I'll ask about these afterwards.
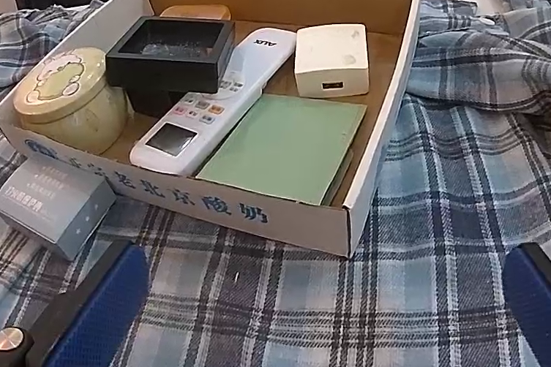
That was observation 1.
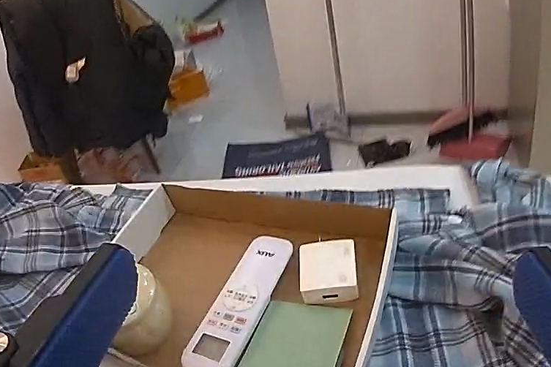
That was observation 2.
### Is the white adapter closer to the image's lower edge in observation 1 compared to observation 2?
no

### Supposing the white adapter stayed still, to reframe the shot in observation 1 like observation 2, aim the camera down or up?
up

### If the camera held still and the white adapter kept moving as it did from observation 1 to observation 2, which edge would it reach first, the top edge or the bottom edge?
the bottom edge

